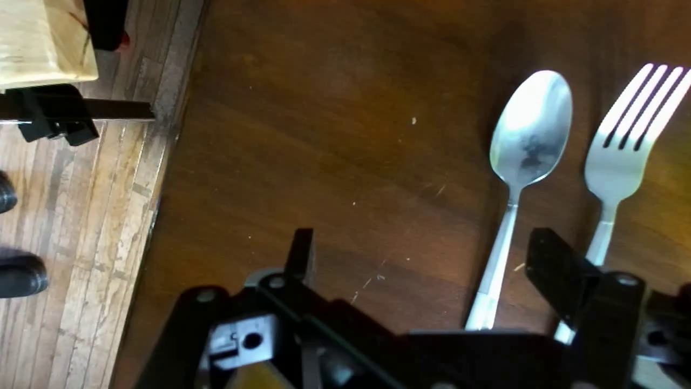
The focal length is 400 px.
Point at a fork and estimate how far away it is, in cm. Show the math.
Location: (621, 167)
Edges: (591, 143), (644, 169)
Span in the image = sqrt((644 - 591)**2 + (169 - 143)**2) = 59 px
Actual span ~ 2.8 cm
Depth = focal length * actual span / span in the image = 400 * 2.8 / 59 = 19.0 cm
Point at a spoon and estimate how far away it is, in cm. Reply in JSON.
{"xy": [531, 127], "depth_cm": 19.2}
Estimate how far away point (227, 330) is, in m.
0.104
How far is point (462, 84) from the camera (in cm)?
19.5
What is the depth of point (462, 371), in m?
0.079
